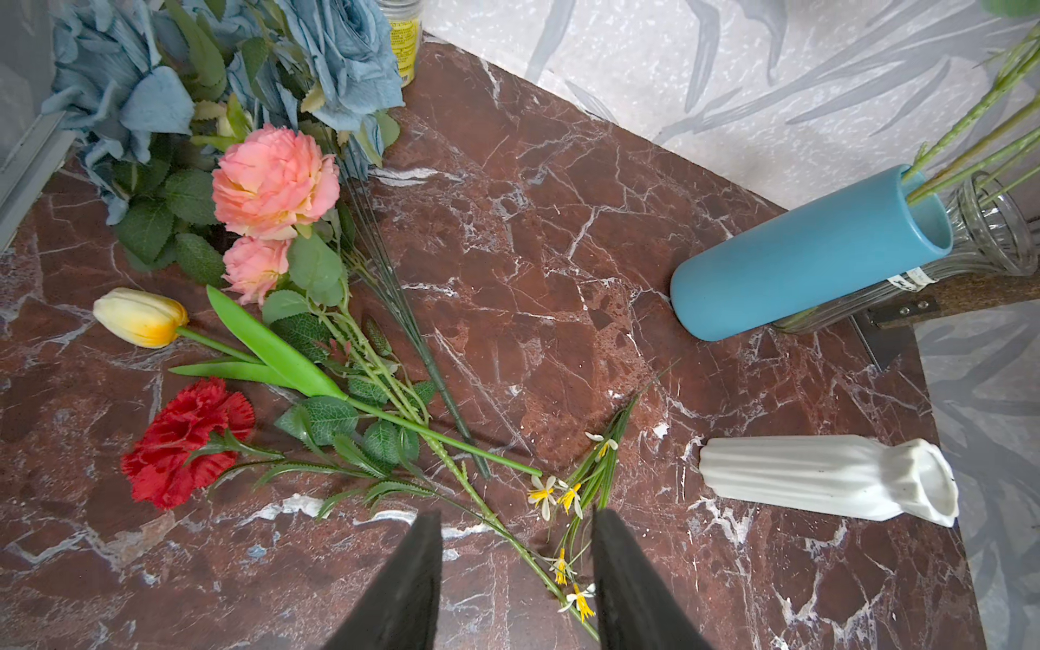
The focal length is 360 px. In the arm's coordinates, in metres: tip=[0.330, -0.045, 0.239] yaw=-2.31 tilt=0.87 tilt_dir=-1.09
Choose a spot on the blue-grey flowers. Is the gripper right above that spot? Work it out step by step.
Blue-grey flowers: at (337, 60)
Spot straight below the gripper: (416, 481)
Error right in the picture ≈ -0.080 m
Error up in the picture ≈ 0.225 m
Picture right, in the arm's axes = (cos(yaw), sin(yaw)) = (cos(-2.31), sin(-2.31)) = (-0.674, -0.739)
Picture up, in the arm's axes = (-sin(yaw), cos(yaw)) = (0.739, -0.674)
Move = error right * picture right + error up * picture up = -0.080 * (-0.674, -0.739) + 0.225 * (0.739, -0.674) = (0.220, -0.093) m
Goal = tip + move = (0.330, -0.045) + (0.220, -0.093) = (0.550, -0.138) m
Length of the move = sqrt(0.220^2 + (-0.093)^2) = 0.239 m
Lined up (within 0.02 m)? 0.239 >= 0.02, so no
